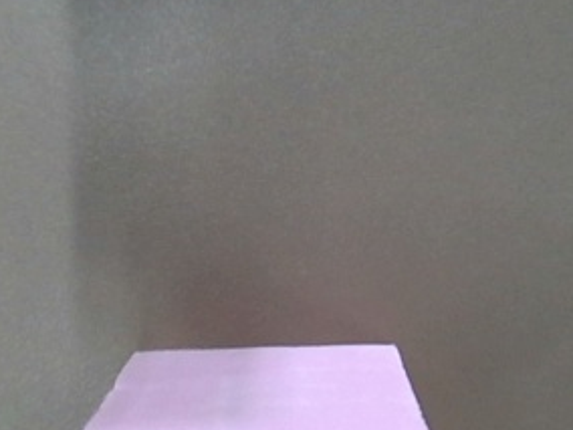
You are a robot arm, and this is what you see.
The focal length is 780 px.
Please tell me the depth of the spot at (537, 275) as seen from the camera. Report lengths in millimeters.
That's 180 millimeters.
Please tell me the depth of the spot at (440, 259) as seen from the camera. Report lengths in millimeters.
That's 180 millimeters.
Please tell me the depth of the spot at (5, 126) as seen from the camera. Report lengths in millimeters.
That's 179 millimeters.
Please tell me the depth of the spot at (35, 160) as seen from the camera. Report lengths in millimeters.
That's 180 millimeters.
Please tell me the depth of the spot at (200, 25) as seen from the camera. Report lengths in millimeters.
That's 175 millimeters.
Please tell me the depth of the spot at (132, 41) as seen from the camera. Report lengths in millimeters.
That's 176 millimeters.
